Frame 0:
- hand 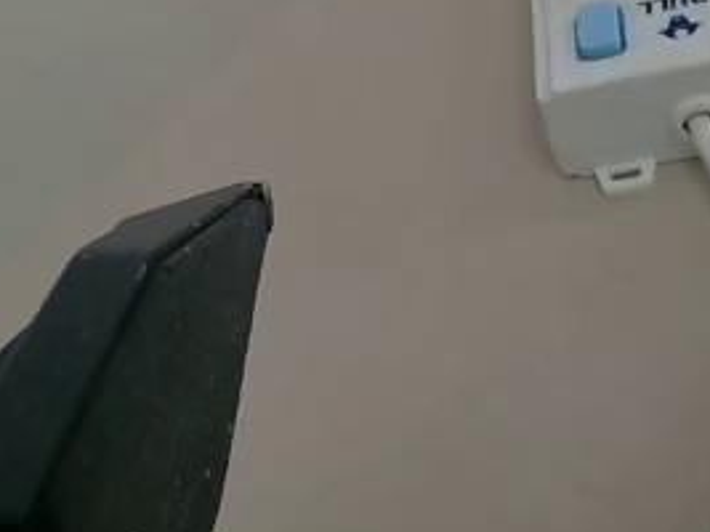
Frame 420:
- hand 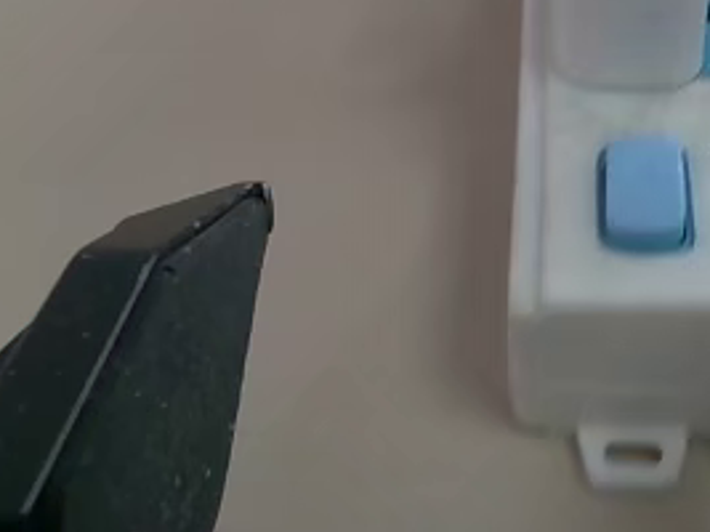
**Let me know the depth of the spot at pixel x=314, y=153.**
19.8 cm.

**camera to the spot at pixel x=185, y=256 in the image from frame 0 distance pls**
8.3 cm.

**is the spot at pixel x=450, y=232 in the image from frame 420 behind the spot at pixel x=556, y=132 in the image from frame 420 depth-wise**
Yes.

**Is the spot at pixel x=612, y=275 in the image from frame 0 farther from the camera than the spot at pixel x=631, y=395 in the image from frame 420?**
Yes.

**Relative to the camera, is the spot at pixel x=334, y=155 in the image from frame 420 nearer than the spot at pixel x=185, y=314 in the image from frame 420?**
No.

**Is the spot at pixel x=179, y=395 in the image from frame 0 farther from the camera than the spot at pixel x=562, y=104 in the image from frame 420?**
No.

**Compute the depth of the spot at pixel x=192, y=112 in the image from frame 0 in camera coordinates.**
35.2 cm.

